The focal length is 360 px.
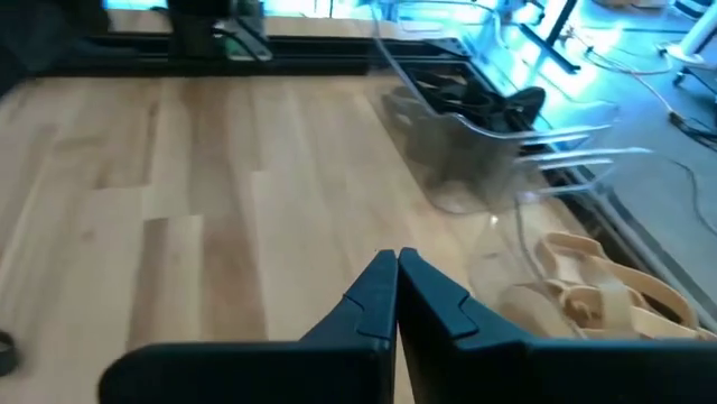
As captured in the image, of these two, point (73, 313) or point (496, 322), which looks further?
point (73, 313)

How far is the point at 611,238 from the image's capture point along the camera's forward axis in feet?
1.11

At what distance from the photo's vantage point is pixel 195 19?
405 millimetres

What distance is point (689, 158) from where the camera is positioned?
6.930 feet

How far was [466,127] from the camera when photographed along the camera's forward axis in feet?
0.92

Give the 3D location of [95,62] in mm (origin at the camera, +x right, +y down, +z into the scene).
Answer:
(-302, -156, 403)

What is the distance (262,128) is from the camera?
39.6 centimetres

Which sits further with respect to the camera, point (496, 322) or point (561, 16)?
point (561, 16)

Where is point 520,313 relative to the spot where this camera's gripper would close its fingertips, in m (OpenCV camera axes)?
(0.096, 0.058, 0.139)

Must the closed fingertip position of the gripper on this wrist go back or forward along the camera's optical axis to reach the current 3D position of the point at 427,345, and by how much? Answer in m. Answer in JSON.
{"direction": "back", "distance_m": 0.038}

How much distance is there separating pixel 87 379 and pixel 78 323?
0.130ft

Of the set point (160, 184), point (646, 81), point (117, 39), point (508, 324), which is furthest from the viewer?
point (646, 81)

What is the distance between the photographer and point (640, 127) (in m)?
2.27

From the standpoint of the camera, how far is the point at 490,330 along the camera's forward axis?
61 mm

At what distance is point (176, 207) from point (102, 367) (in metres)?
0.13

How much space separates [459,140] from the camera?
1.003ft

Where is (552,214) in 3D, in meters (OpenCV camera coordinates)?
(0.193, 0.014, 0.373)

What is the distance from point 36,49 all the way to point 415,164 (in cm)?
30.4

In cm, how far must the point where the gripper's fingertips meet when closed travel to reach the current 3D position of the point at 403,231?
22.2

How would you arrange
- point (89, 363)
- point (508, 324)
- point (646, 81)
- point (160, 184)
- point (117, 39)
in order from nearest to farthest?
point (508, 324) → point (89, 363) → point (160, 184) → point (117, 39) → point (646, 81)

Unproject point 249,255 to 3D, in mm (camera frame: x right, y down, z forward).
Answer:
(-93, 43, 290)

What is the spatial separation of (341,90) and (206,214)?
246mm

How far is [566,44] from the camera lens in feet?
9.77

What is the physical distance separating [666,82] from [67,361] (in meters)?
3.71

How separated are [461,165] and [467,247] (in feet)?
0.24

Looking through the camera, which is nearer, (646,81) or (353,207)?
(353,207)

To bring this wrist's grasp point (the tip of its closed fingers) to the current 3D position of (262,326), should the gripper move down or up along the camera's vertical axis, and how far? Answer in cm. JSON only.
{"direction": "down", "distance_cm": 6.9}
